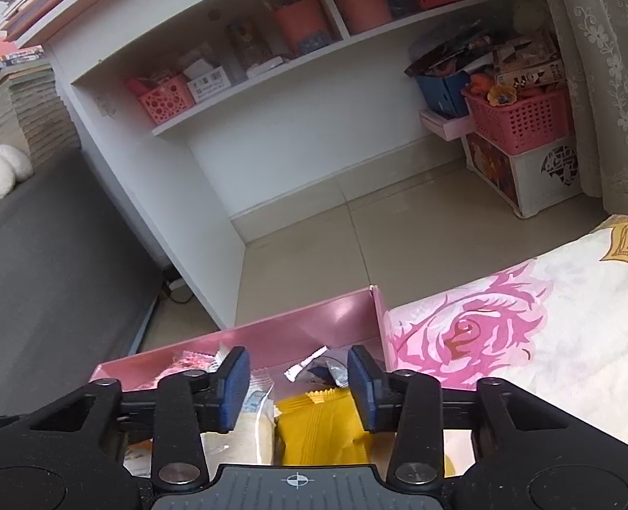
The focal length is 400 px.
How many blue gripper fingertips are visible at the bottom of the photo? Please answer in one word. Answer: Two
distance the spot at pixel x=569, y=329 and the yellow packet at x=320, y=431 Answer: 164 millimetres.
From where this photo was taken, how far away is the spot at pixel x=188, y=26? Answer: 828 millimetres.
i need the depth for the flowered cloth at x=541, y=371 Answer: 200 millimetres.
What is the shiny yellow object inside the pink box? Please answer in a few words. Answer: A sealed packet
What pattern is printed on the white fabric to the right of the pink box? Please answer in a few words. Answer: A large pink rose
